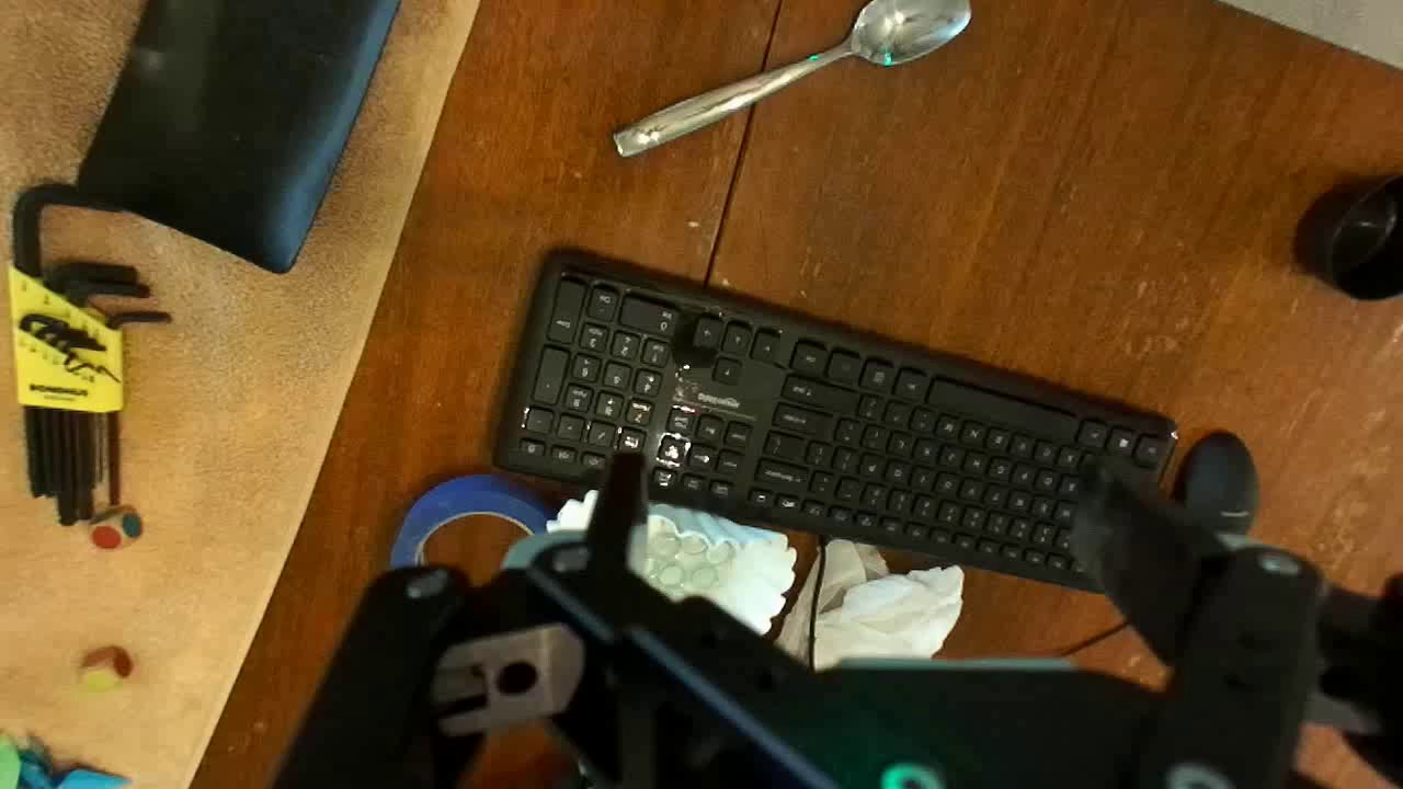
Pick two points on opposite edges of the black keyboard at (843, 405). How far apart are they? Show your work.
Actual size ≈ 13.4 cm
Edge pixels: (808, 530), (863, 335)
Size in the image = √((863 - 808)² + (530 - 335)²) = 203 px
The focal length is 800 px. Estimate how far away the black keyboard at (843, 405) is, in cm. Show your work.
Depth = focal length · actual size / size in the image = 800 · 13.4 / 203 = 52.8 cm
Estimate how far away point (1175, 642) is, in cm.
13.0
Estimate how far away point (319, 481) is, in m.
0.492
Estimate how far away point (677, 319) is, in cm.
48.0
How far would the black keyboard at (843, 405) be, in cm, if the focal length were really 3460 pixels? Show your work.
Depth = focal length · actual size / size in the image = 3460 · 13.4 / 203 = 228.4 cm
